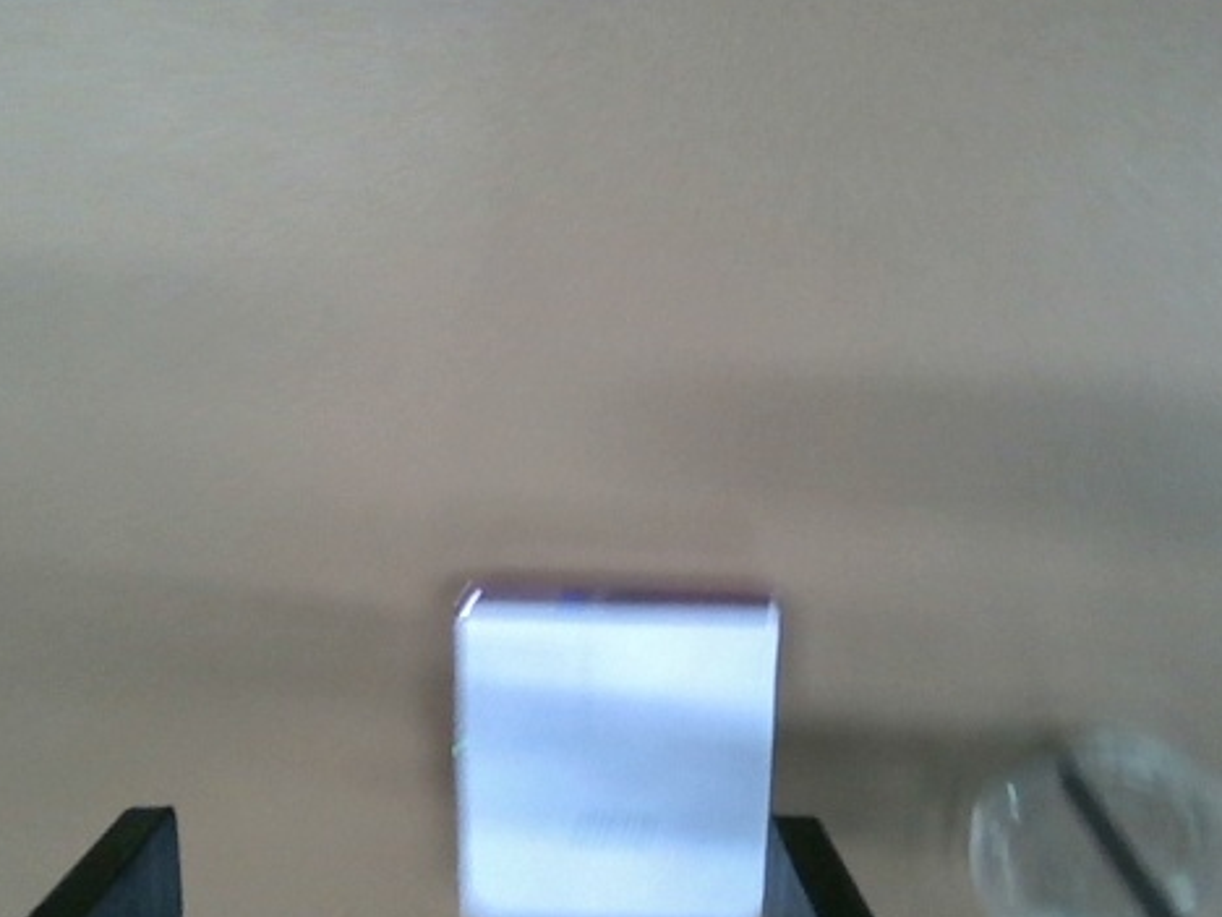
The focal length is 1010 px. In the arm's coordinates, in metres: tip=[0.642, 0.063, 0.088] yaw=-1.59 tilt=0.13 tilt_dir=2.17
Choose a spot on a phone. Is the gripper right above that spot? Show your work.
Phone: pixel (620, 761)
Where the gripper would land: (534, 666)
Error right in the picture ≈ 0.020 m
Error up in the picture ≈ -0.024 m
Picture right, in the arm's axes = (cos(yaw), sin(yaw)) = (cos(-1.59), sin(-1.59)) = (-0.019, -1.000)
Picture up, in the arm's axes = (-sin(yaw), cos(yaw)) = (1.000, -0.019)
Move = error right × picture right + error up × picture up = 0.020 × (-0.019, -1.000) + (-0.024) × (1.000, -0.019) = (-0.024, -0.020) m
Target = tip + move = (0.642, 0.063) + (-0.024, -0.020) = (0.618, 0.043) m
Length of the move = √((-0.024)² + (-0.020)²) = 0.031 m
Lined up (within 0.02 m)? 0.031 ≥ 0.02, so no
